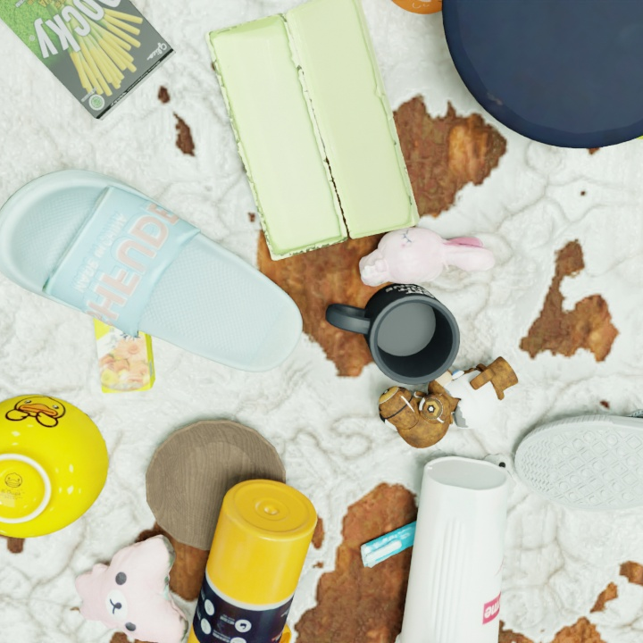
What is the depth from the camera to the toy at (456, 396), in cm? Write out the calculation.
Edge pixels: (380, 418), (517, 380)
Actual span across the view ≈ 12.0 cm
Apparent span = √((517 − 380)² + (418 − 380)²) = 142 px
Focal length ≈ 820 px
Depth = focal length × actual span / apparent span = 820 × 12.0 / 142 = 69.3 cm
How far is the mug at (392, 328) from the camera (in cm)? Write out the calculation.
Edge pixels: (339, 304), (426, 383)
Actual span across the view ≈ 9.7 cm
Apparent span = √((426 − 339)² + (383 − 304)²) = 118 px
Depth = focal length × actual span / apparent span = 820 × 9.7 / 118 = 67.4 cm
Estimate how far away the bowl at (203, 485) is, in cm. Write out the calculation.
Edge pixels: (156, 522), (258, 432)
Actual span across the view ≈ 11.7 cm
Apparent span = √((258 − 156)² + (522 − 432)²) = 136 px
Depth = focal length × actual span / apparent span = 820 × 11.7 / 136 = 70.5 cm
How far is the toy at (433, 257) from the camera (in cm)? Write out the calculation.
Edge pixels: (358, 264), (494, 256)
Actual span across the view ≈ 11.1 cm
Apparent span = √((494 − 358)² + (264 − 256)²) = 136 px
Depth = focal length × actual span / apparent span = 820 × 11.1 / 136 = 66.9 cm
